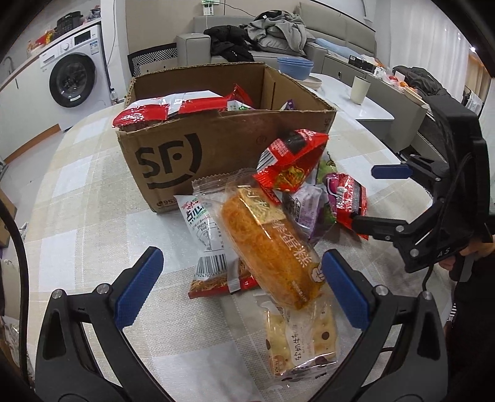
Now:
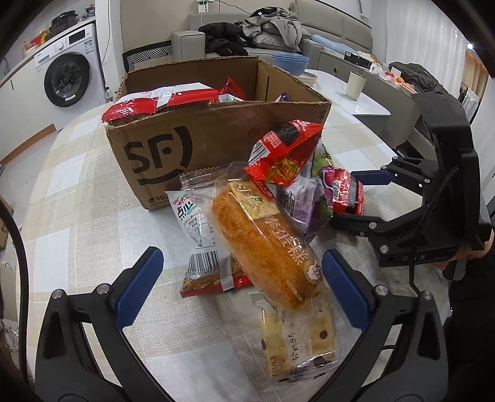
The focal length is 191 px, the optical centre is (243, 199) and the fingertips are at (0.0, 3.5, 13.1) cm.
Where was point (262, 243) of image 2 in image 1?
[269, 247]
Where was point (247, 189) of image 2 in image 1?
[255, 195]
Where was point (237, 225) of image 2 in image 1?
[246, 230]
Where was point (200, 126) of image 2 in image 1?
[210, 133]
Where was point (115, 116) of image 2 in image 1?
[126, 122]
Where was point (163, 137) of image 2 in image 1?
[173, 143]
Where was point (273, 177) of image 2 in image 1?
[280, 184]
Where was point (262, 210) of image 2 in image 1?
[270, 215]
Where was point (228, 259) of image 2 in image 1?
[236, 262]
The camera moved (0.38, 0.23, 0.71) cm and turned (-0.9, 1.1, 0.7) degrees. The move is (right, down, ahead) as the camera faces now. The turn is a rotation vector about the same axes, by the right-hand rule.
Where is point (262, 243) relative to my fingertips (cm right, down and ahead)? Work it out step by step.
Match in image 1: (269, 247)
Lens distortion: small
With the camera's turn undone = (269, 247) rotated by (0.9, -1.1, -0.7) degrees = (266, 243)
Shift in x = 266 − 262 = 4 px, too small to triangulate
Depth by eye ≈ 11.9 cm
Right of the camera = (x − centre x) × depth ÷ focal length = (262 − 243) × 11.9 ÷ 191 = 1.2 cm
Down from the camera = (y − centre y) × depth ÷ focal length = (243 − 199) × 11.9 ÷ 191 = 2.7 cm
From the fingertips = (right, down, depth) − fingertips = (1.2, 2.7, 11.9) − (0.0, 3.5, 13.1) = (1.2, -0.8, -1.2) cm
Between the fingers? yes
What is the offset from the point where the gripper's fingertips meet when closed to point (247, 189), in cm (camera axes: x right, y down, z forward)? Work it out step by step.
Match in image 1: (255, 195)
Lens distortion: small
With the camera's turn undone = (255, 195) rotated by (0.9, -1.1, -0.7) degrees = (251, 192)
Shift in x = 251 − 247 = 4 px, too small to triangulate
Depth by eye ≈ 13.7 cm
Right of the camera = (x − centre x) × depth ÷ focal length = (247 − 243) × 13.7 ÷ 191 = 0.3 cm
Down from the camera = (y − centre y) × depth ÷ focal length = (189 − 199) × 13.7 ÷ 191 = -0.7 cm
From the fingertips = (right, down, depth) − fingertips = (0.3, -0.7, 13.7) − (0.0, 3.5, 13.1) = (0.3, -4.2, 0.6) cm
Between the fingers? no
